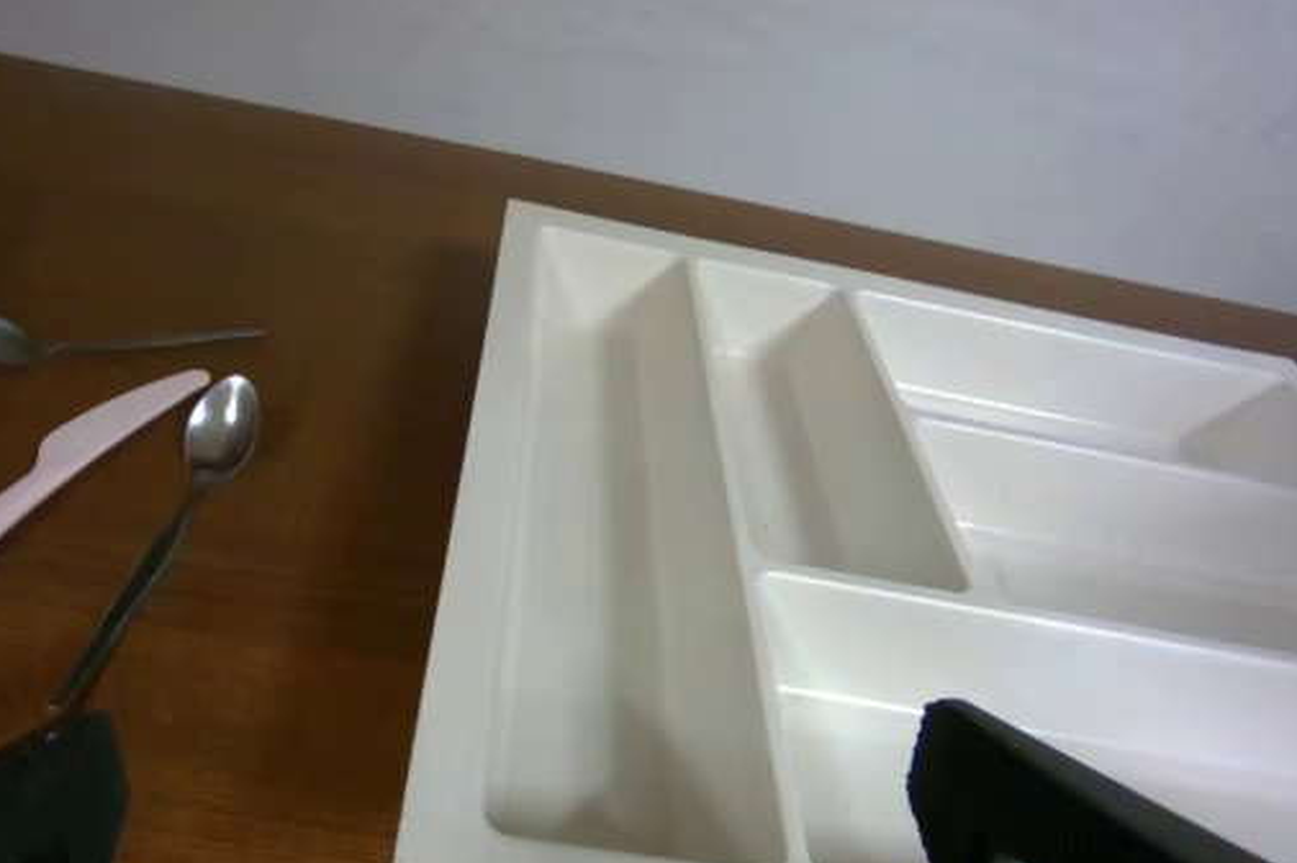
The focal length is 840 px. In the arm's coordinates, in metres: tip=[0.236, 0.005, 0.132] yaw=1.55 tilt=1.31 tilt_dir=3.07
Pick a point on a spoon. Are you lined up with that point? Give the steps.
Spoon: at (222, 430)
Going straight down, the gripper lands: below the image
Error right in the image ≈ -0.090 m
Error up in the image ≈ 0.185 m
Image right, in the arm's axes = (cos(yaw), sin(yaw)) = (cos(1.55), sin(1.55)) = (0.021, 1.000)
Image up, in the arm's axes = (-sin(yaw), cos(yaw)) = (-1.000, 0.021)
Move = error right × image right + error up × image up = -0.090 × (0.021, 1.000) + 0.185 × (-1.000, 0.021) = (-0.187, -0.086) m
Target = tip + move = (0.236, 0.005) + (-0.187, -0.086) = (0.049, -0.081) m
Length of the move = √((-0.187)² + (-0.086)²) = 0.206 m
Lined up (within 0.02 m)? 0.206 ≥ 0.02, so no
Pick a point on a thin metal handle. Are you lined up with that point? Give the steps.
Thin metal handle: at (157, 556)
Going straight down, the gripper lands: below the image
Error right in the image ≈ -0.098 m
Error up in the image ≈ 0.136 m
Image right, in the arm's axes = (cos(yaw), sin(yaw)) = (cos(1.55), sin(1.55)) = (0.021, 1.000)
Image up, in the arm's axes = (-sin(yaw), cos(yaw)) = (-1.000, 0.021)
Move = error right × image right + error up × image up = -0.098 × (0.021, 1.000) + 0.136 × (-1.000, 0.021) = (-0.138, -0.095) m
Target = tip + move = (0.236, 0.005) + (-0.138, -0.095) = (0.098, -0.090) m
Length of the move = √((-0.138)² + (-0.095)²) = 0.168 m
Lined up (within 0.02 m)? 0.168 ≥ 0.02, so no
